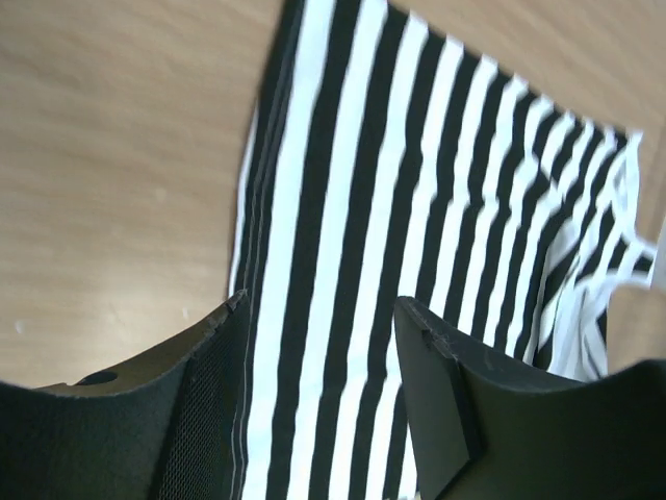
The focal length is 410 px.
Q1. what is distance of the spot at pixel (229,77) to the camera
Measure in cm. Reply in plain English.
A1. Its depth is about 23.2 cm.

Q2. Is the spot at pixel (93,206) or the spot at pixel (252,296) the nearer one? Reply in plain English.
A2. Closer: the spot at pixel (93,206)

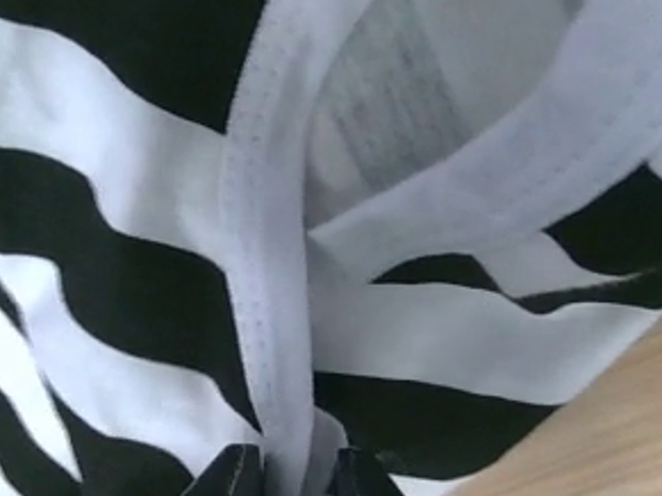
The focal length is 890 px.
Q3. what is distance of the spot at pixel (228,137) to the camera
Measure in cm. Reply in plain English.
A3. Its depth is about 12.5 cm.

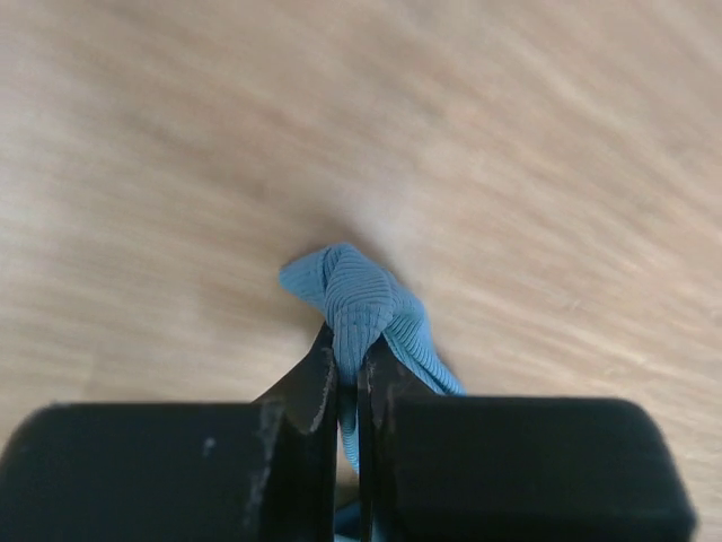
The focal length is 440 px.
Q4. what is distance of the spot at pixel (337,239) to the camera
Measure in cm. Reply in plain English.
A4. Its depth is about 14.0 cm.

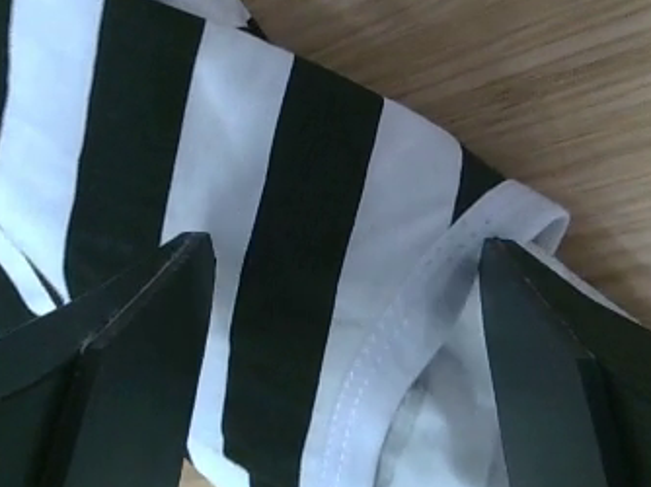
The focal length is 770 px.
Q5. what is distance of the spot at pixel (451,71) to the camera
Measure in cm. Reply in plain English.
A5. Its depth is about 16.2 cm.

